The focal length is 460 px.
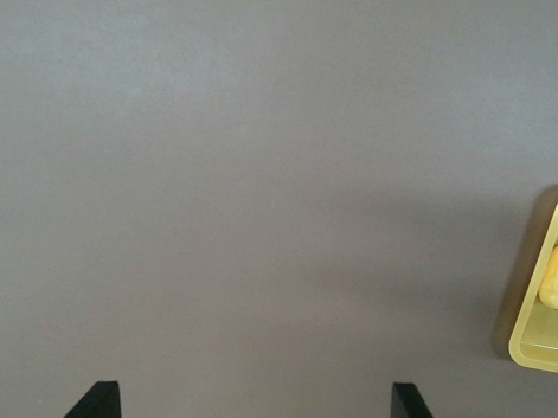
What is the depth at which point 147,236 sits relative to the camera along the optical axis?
63.1 centimetres

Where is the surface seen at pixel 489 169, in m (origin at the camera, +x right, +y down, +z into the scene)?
(0.280, -0.051, 0.608)

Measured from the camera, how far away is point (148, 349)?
66.1cm

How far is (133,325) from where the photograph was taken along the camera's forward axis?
0.66m

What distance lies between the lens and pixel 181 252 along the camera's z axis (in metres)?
0.63

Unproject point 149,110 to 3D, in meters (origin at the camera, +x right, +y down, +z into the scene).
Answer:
(-0.166, -0.126, 0.602)

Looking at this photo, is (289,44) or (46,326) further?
(46,326)

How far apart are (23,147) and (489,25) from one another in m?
0.62

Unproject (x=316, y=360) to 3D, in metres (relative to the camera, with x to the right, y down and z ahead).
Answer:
(0.055, 0.222, 0.658)

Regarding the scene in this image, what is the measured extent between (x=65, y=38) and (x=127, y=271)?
1.017ft

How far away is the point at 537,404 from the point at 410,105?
1.595 feet

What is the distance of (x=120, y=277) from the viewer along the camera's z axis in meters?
0.64

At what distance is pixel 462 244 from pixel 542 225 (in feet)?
0.36

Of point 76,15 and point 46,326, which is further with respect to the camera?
point 46,326

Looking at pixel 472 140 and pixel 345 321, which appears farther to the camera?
pixel 345 321

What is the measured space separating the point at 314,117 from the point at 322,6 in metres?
0.13

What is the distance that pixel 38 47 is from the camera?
59.1 cm

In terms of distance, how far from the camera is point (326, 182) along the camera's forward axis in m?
0.61

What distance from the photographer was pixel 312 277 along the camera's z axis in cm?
63.6

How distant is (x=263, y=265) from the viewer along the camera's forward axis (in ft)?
2.08

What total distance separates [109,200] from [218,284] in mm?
186
